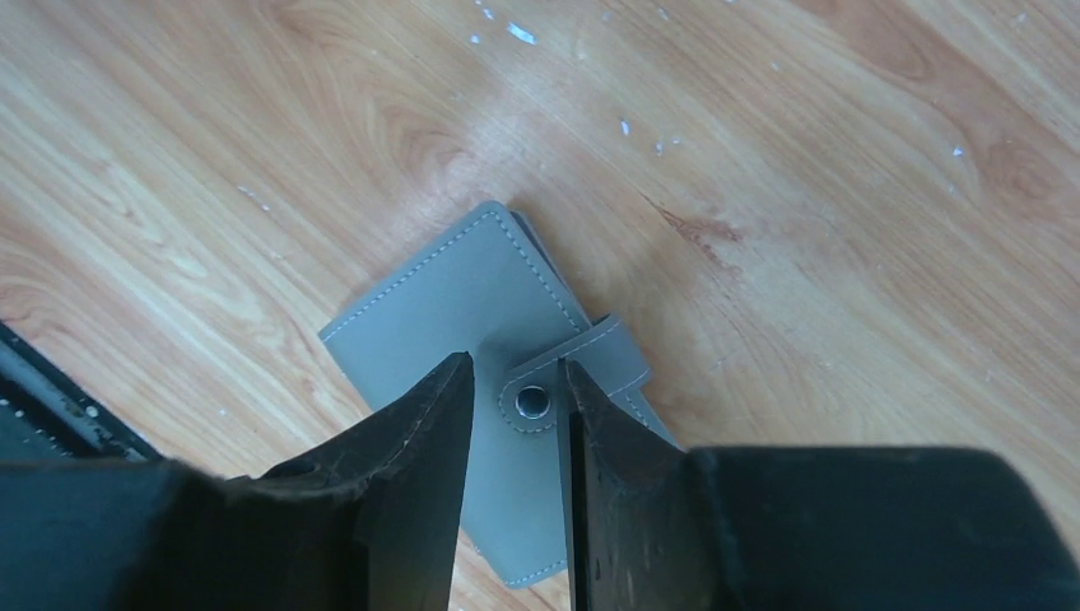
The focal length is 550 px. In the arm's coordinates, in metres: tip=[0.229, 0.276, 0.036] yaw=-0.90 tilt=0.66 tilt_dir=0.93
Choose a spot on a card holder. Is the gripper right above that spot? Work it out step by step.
Card holder: at (440, 299)
Spot straight below the gripper: (517, 361)
Offset right in the image ≈ -0.023 m
Offset up in the image ≈ 0.017 m
Image right, in the arm's axes = (cos(yaw), sin(yaw)) = (cos(-0.90), sin(-0.90)) = (0.622, -0.783)
Image up, in the arm's axes = (-sin(yaw), cos(yaw)) = (0.783, 0.622)
Move = offset right × image right + offset up × image up = -0.023 × (0.622, -0.783) + 0.017 × (0.783, 0.622) = (-0.001, 0.029) m
Goal = tip + move = (0.229, 0.276) + (-0.001, 0.029) = (0.228, 0.305) m
Distance to move = √((-0.001)² + 0.029²) = 0.029 m
Lined up (within 0.02 m)? 0.029 ≥ 0.02, so no
